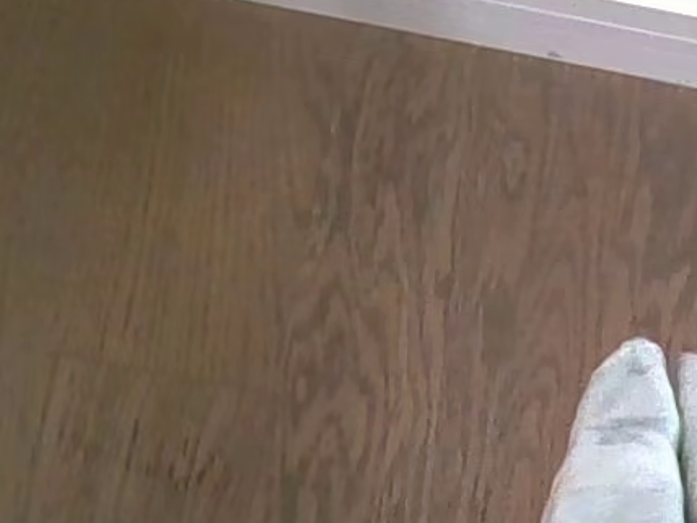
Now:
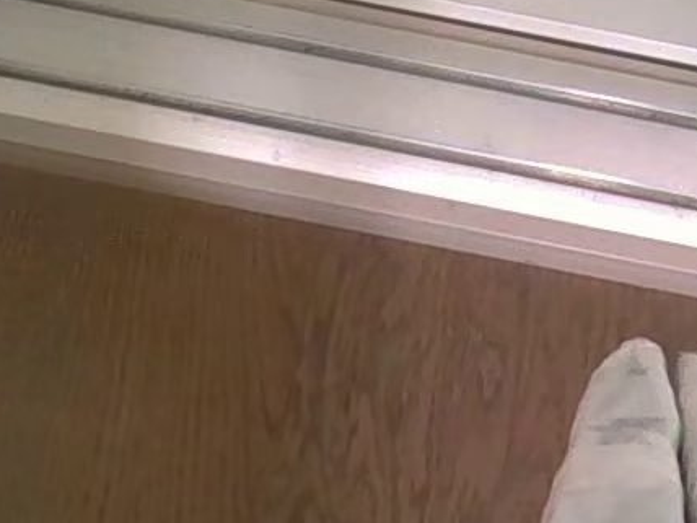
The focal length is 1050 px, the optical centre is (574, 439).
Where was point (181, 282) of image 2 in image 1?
[209, 75]
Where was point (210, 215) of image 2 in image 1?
[238, 10]
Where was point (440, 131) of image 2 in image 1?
out of view
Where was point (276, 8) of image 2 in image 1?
out of view
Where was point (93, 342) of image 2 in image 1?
[123, 134]
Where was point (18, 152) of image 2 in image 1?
out of view
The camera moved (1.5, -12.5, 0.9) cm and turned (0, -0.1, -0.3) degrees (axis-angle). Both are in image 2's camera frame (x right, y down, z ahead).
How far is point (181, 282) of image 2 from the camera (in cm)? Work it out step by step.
In image 1: (209, 75)
Lens distortion: small
Without the rotation = (209, 75) rotated by (0, 0.1, 0.3) degrees = (213, 73)
Shift in y = 73 - 282 = -209 px
Pixels from centre = 73 - 439 = -366 px
Depth = (focal length * move down - pixels from centre * move ahead) / shift = (1050 * (-12.5) - (-366) * 0.9) / (-209) = (-13125 - (-329.4)) / (-209) = -12795.6 / (-209) = 61.2 cm
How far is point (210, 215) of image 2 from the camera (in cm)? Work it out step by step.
In image 1: (238, 10)
Lens distortion: small
Without the rotation = (238, 10) rotated by (0, 0.1, 0.3) degrees = (242, 8)
Shift in y = 8 - 215 = -207 px
Pixels from centre = 8 - 439 = -431 px
Depth = (focal length * move down - pixels from centre * move ahead) / shift = (1050 * (-12.5) - (-431) * 0.9) / (-207) = (-13125 - (-387.9)) / (-207) = -12737.1 / (-207) = 61.5 cm
